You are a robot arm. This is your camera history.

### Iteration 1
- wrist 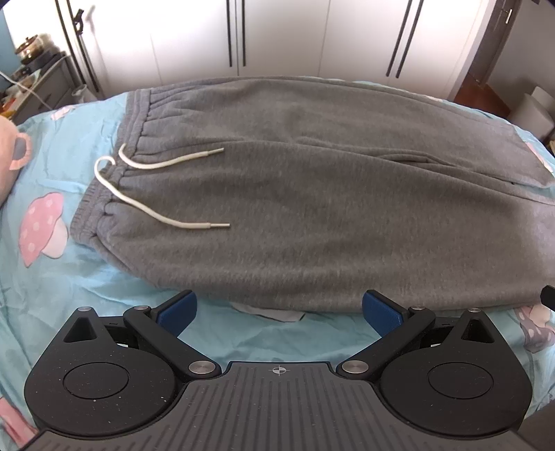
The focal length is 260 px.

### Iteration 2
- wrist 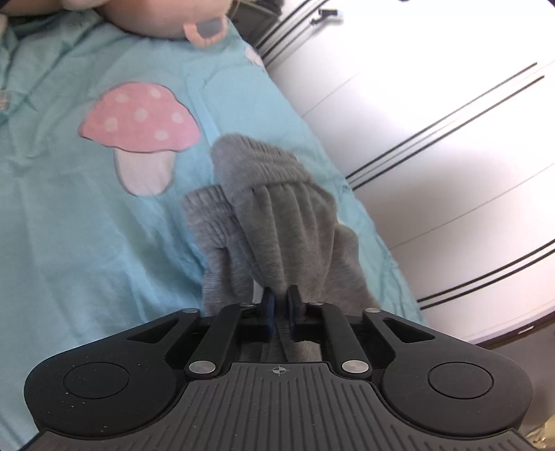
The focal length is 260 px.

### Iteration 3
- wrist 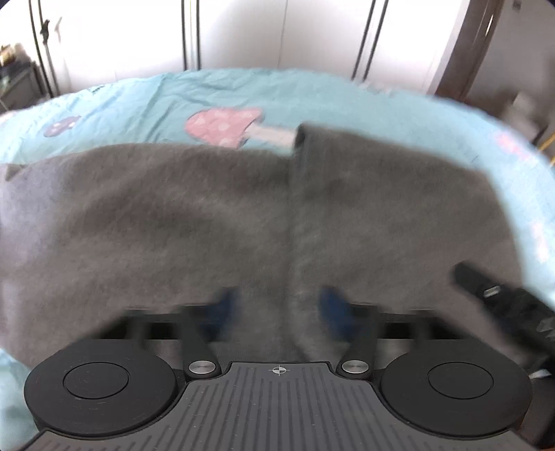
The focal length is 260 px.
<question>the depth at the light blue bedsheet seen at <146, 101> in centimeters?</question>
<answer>33.8</answer>
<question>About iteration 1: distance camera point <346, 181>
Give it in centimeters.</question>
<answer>31.2</answer>
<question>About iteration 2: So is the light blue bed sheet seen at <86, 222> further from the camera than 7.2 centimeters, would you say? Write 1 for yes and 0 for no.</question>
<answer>1</answer>
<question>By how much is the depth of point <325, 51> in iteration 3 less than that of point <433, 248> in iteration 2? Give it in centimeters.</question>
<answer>16.8</answer>
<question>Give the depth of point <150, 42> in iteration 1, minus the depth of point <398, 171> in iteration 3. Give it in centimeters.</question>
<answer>57.9</answer>
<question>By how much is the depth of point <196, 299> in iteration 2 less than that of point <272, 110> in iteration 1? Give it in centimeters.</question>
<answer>19.0</answer>
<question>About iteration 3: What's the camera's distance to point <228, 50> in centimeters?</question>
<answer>93.3</answer>
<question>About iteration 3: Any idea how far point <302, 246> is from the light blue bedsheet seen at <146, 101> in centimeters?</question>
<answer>34.2</answer>
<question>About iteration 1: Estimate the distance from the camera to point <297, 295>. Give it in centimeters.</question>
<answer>24.9</answer>
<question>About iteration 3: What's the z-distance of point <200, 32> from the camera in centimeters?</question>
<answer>84.6</answer>
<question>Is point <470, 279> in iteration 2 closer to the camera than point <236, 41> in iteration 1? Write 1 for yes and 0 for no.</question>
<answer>0</answer>
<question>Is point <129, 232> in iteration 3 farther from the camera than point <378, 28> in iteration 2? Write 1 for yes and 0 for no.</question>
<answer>0</answer>
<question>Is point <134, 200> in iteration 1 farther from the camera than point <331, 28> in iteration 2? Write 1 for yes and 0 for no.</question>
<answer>0</answer>
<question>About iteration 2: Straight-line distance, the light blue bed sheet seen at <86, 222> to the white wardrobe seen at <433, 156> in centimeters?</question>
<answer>121.6</answer>
